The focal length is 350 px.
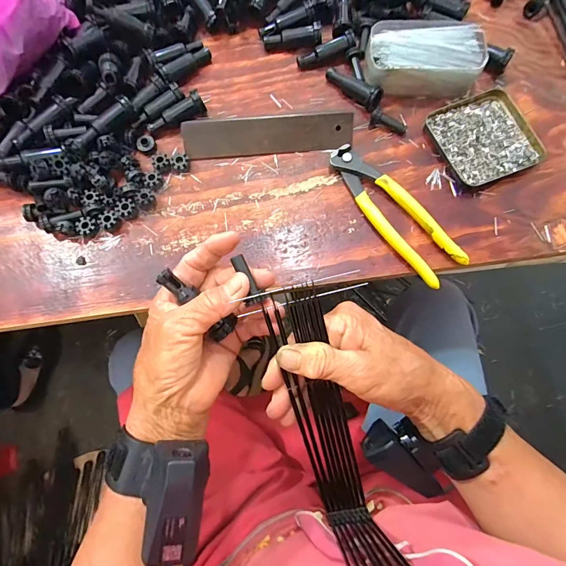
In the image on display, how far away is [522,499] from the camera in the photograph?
24.6cm

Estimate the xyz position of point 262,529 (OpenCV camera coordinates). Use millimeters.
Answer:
(-20, 245, 347)

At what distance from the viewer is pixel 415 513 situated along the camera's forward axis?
297 mm

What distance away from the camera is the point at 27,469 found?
36.97 inches

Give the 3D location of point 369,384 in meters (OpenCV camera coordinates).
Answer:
(0.058, 0.068, 0.236)

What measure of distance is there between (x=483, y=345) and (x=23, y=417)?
131.2cm

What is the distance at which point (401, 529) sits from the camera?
276mm

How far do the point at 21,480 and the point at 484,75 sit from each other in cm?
131.3

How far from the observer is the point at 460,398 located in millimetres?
253

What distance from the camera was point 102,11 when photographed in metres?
0.367

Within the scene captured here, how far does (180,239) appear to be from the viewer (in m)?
0.350

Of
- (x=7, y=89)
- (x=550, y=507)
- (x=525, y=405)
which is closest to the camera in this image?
(x=550, y=507)

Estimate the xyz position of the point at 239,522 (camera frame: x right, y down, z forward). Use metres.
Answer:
(-0.048, 0.265, 0.387)

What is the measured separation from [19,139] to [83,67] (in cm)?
10.4

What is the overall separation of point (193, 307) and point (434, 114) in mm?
325

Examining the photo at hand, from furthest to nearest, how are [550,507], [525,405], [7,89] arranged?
[525,405] → [7,89] → [550,507]

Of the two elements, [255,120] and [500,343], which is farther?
[500,343]

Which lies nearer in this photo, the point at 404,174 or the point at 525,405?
the point at 404,174

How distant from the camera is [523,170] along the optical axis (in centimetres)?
36.3

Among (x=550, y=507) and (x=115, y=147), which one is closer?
(x=550, y=507)

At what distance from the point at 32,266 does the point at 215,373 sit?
22.7 cm

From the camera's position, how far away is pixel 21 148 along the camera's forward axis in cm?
34.5

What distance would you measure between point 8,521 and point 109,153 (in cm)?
108.6
